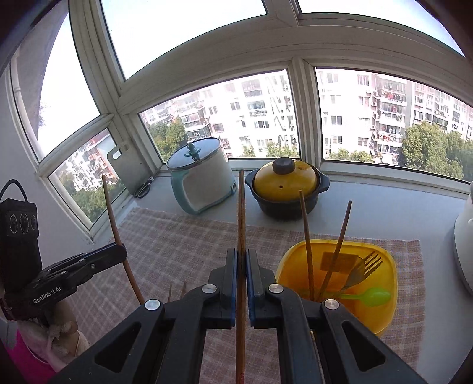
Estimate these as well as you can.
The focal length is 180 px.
With the yellow lid as the reference, is the yellow tub @ (291,273) down or up on screen?
down

Versus the yellow lid, is the yellow tub @ (291,273) closer or farther in camera depth?
closer

